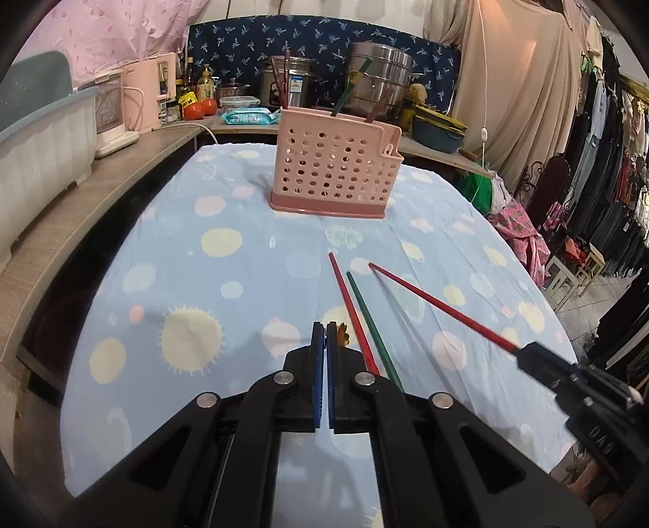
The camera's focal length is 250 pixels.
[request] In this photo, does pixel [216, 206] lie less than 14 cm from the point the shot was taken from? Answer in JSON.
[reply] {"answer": false}
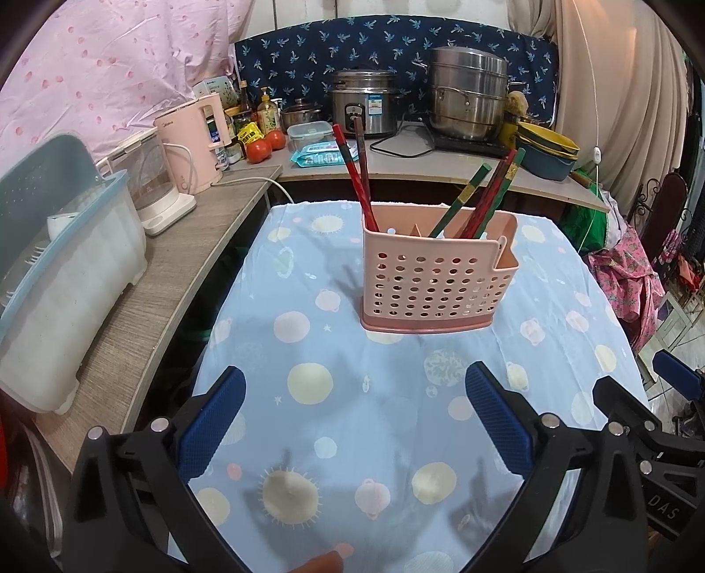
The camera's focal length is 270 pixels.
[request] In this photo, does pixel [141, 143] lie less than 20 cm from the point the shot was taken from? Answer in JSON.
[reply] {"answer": false}
